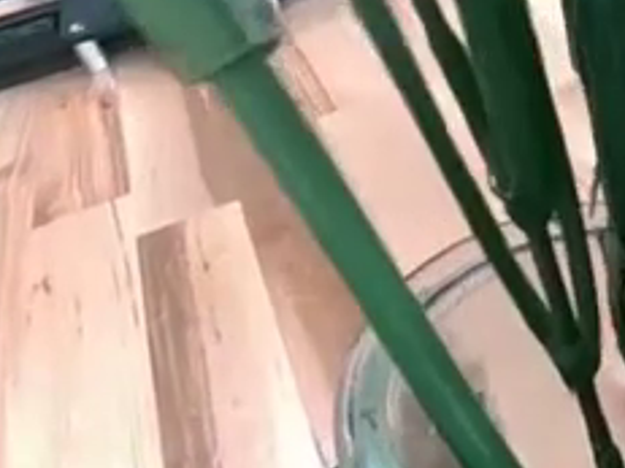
If I'm looking through this camera, how far away is the spot at (412, 353)?
[A] 67mm [B] 42mm
A

How much more remote from the camera is the spot at (58, 17) than the spot at (87, 463)?
[A] 301mm [B] 645mm
A

Give me the range from the camera to the spot at (12, 255).
[A] 90mm [B] 249mm [C] 150mm [D] 414mm
D

Nearer to camera: the spot at (196, 212), or the spot at (96, 420)?
[A] the spot at (196, 212) [B] the spot at (96, 420)
B

Please tell me the depth of the spot at (125, 344) as seen from the camera.
[A] 3183mm [B] 337mm [C] 713mm [D] 1507mm
B

